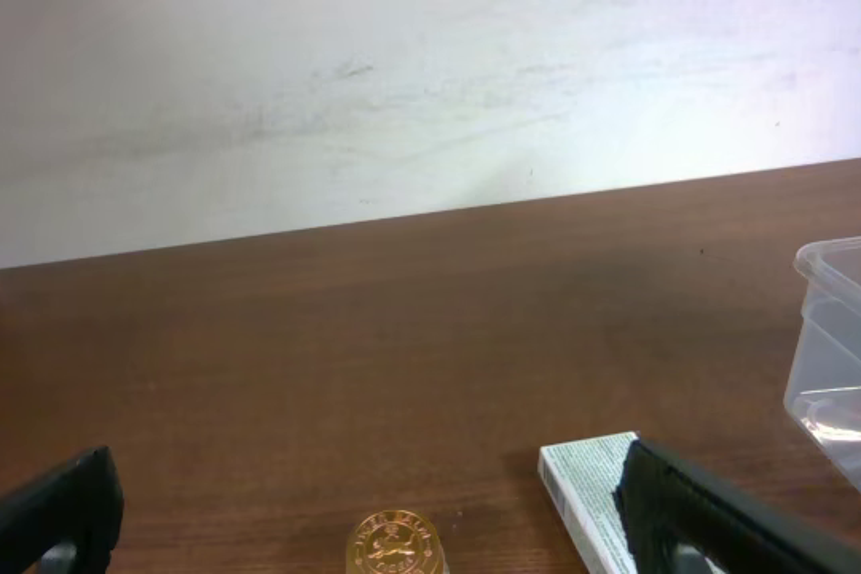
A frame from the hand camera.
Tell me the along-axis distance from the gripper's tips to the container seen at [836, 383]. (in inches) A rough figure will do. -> Along where the gripper points, the separation between its tips and the container seen at [836, 383] is 5 inches.
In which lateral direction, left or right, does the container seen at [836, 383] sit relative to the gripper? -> The container seen at [836, 383] is positioned to the gripper's right.
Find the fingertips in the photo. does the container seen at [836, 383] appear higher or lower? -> The container seen at [836, 383] is higher in the photo.
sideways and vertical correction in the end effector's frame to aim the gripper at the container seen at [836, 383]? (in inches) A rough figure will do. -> The in-plane displacement from the gripper axis to the container seen at [836, 383] amounts to 9 inches to the right and 3 inches down.
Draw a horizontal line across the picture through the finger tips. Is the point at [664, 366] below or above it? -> In the picture, the point at [664, 366] is above the finger tips.
